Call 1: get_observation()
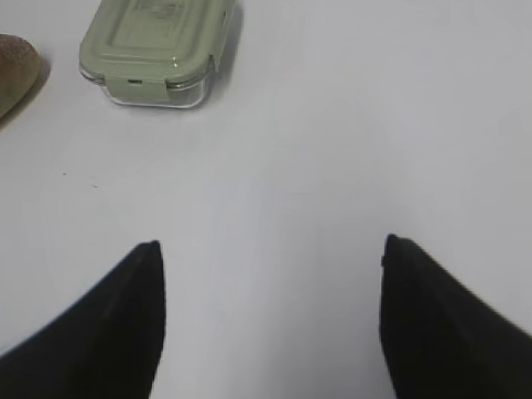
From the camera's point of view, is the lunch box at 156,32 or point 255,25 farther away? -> point 255,25
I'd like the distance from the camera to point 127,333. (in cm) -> 9.5
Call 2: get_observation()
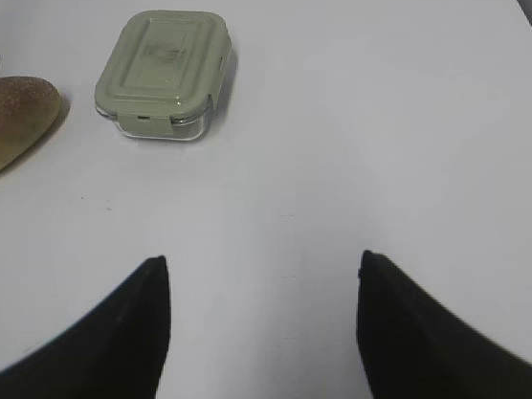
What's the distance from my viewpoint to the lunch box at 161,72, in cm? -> 41.5
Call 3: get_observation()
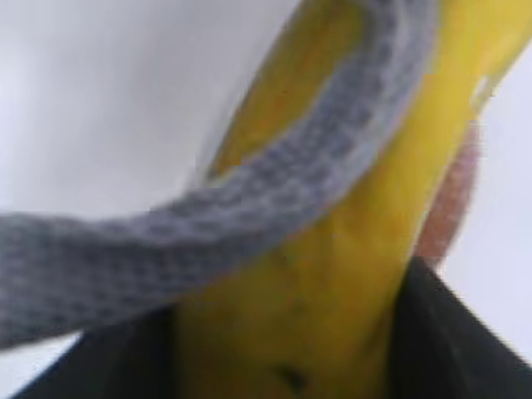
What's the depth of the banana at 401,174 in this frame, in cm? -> 9.5
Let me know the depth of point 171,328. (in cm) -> 10.5
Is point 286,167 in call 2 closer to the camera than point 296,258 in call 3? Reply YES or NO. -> NO
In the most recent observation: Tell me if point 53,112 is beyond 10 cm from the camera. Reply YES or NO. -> YES
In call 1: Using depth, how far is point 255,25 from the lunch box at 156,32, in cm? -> 11.5
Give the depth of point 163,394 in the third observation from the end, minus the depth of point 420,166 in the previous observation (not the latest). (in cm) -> -8.6
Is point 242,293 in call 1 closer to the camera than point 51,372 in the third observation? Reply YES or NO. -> NO
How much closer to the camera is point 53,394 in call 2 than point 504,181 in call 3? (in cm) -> 17.8
